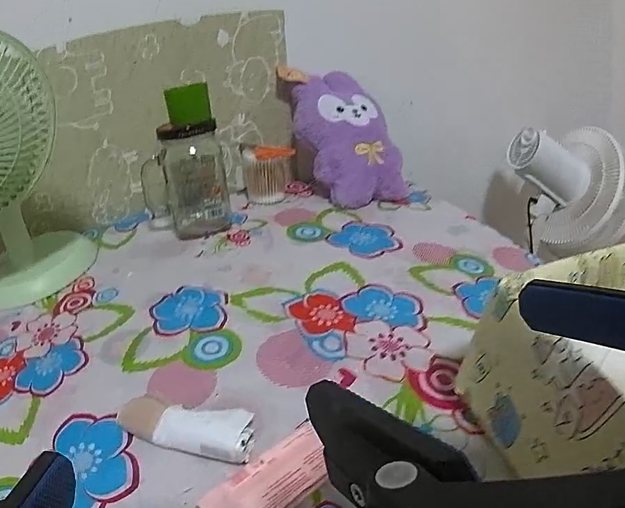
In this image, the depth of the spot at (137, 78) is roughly 53.7 centimetres.
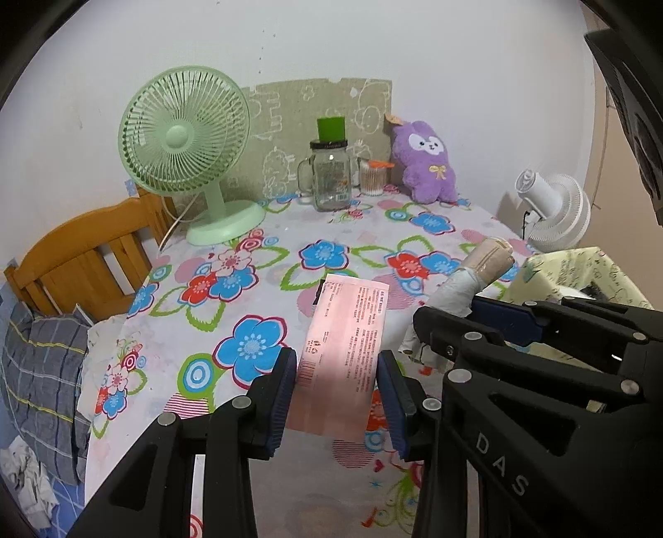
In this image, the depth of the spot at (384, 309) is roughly 13.8 centimetres.
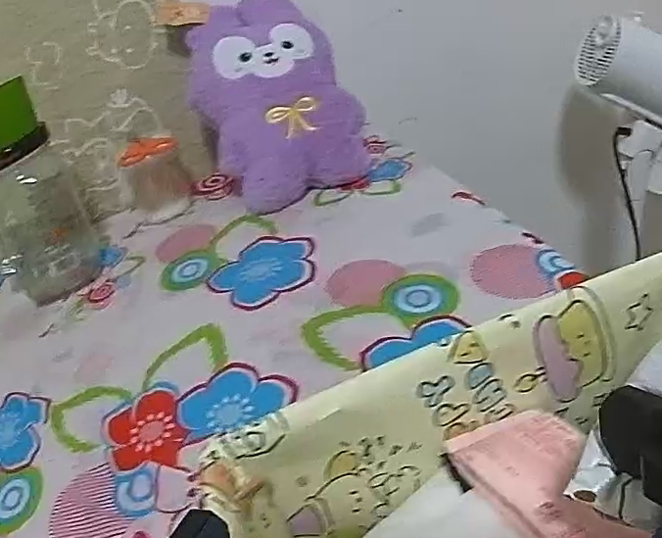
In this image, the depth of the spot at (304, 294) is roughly 40.7 centimetres.
